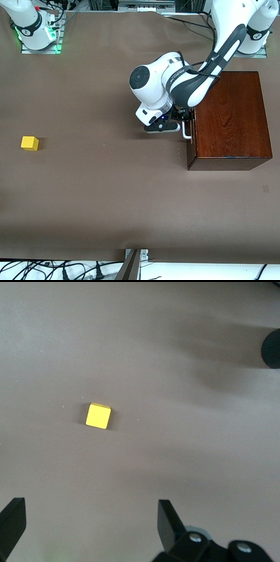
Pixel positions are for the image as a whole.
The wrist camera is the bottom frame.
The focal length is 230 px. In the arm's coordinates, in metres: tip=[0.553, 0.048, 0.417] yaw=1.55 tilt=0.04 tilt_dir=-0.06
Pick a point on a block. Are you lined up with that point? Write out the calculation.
Block: at (97, 415)
Spot straight below the gripper: (102, 424)
Error right in the picture: about -0.012 m
Error up in the picture: about 0.022 m
Picture right, in the arm's axes = (cos(yaw), sin(yaw)) = (cos(1.55), sin(1.55)) = (0.021, 1.000)
Picture up, in the arm's axes = (-sin(yaw), cos(yaw)) = (-1.000, 0.021)
Move = error right * picture right + error up * picture up = -0.012 * (0.021, 1.000) + 0.022 * (-1.000, 0.021) = (-0.022, -0.012) m
Target = tip + move = (0.553, 0.048) + (-0.022, -0.012) = (0.531, 0.036) m
Length of the move = sqrt((-0.022)^2 + (-0.012)^2) = 0.025 m
Lined up (within 0.02 m)? 0.025 >= 0.02, so no
